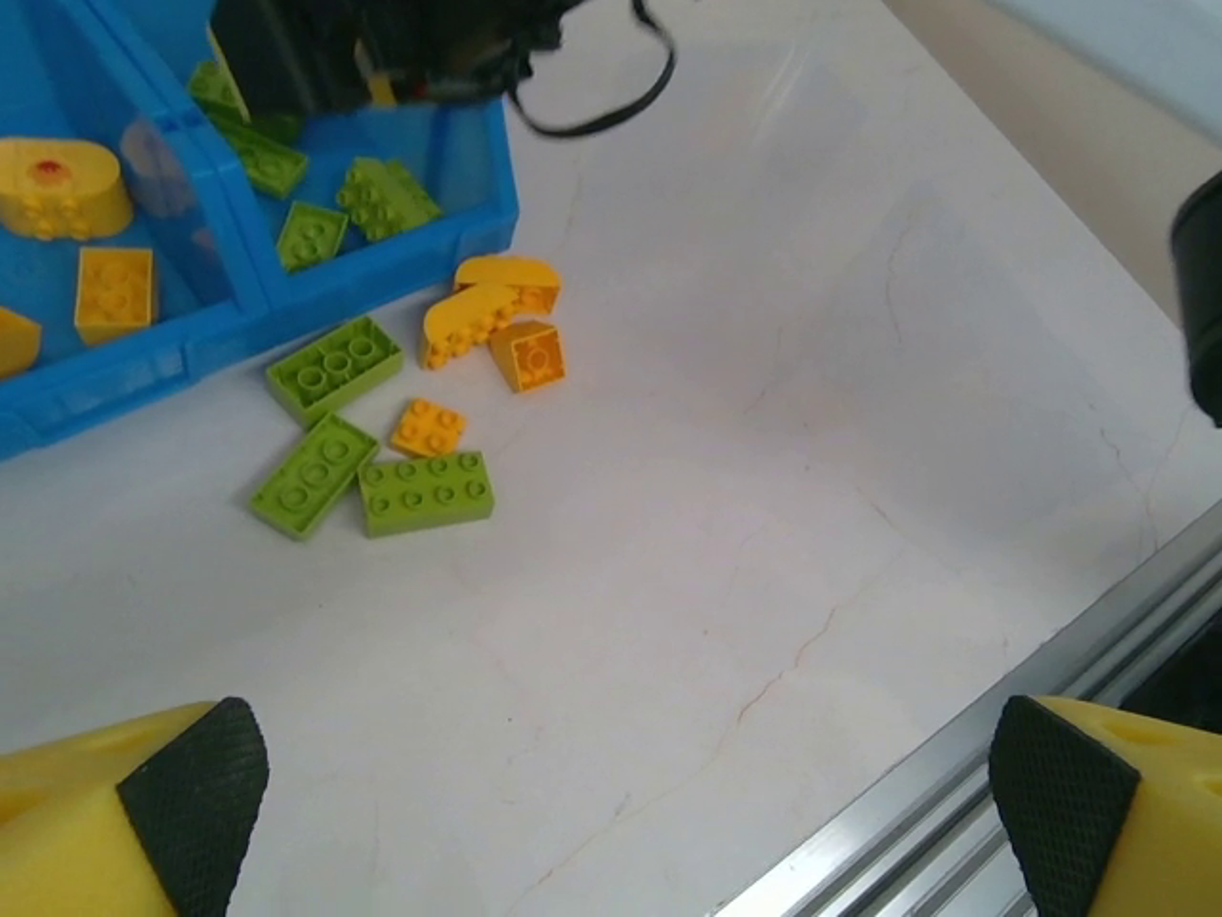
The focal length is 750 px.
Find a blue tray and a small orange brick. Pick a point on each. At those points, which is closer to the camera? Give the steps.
Blue tray: pixel (231, 304), depth ≈ 35.1 cm
Small orange brick: pixel (430, 428), depth ≈ 40.3 cm
Comparison: 35.1 < 40.3
Closer to the camera: blue tray
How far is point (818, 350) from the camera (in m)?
0.531
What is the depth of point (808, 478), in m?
0.476
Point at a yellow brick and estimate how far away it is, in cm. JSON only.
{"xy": [117, 281], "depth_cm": 37.8}
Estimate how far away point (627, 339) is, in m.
0.485
